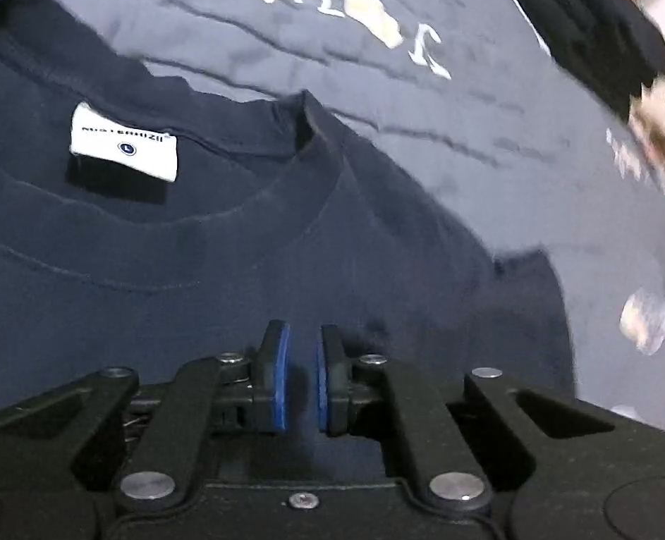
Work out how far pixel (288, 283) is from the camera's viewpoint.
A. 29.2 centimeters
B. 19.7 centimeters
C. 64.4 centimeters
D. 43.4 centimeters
B. 19.7 centimeters
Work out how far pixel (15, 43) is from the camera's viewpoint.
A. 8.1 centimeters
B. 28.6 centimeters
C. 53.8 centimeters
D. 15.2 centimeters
D. 15.2 centimeters
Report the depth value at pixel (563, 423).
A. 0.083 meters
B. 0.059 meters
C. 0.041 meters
A. 0.083 meters
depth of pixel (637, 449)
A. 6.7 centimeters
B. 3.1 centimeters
A. 6.7 centimeters
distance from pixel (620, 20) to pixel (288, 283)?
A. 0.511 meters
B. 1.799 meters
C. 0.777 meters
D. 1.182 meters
C. 0.777 meters
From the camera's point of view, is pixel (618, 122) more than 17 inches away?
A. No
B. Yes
B. Yes
